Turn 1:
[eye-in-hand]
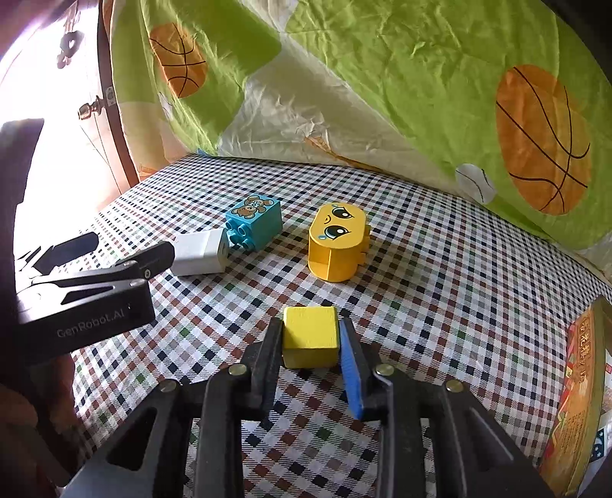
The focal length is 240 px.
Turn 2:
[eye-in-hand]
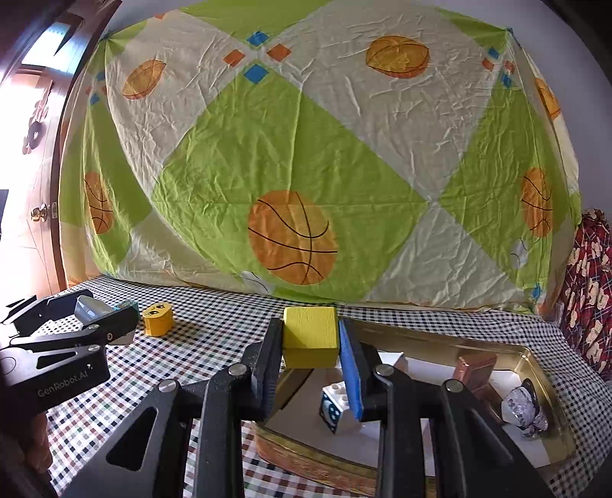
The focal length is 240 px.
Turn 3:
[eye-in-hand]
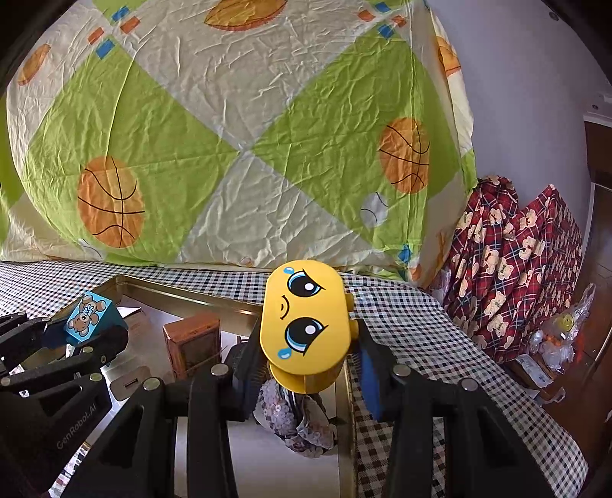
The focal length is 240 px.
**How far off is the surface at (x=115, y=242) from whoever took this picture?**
Depth: 30.8 cm.

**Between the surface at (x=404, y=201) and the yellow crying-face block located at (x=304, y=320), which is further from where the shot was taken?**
The surface at (x=404, y=201) is farther.

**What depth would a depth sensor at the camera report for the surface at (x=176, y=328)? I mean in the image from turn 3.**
The surface at (x=176, y=328) sits about 13.9 cm away.

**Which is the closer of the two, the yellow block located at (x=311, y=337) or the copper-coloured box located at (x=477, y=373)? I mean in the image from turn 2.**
Going with the yellow block.

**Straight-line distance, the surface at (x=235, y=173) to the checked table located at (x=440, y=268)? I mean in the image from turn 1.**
roughly 29.3 cm

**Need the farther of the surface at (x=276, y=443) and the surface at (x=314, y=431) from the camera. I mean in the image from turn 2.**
I think the surface at (x=314, y=431).

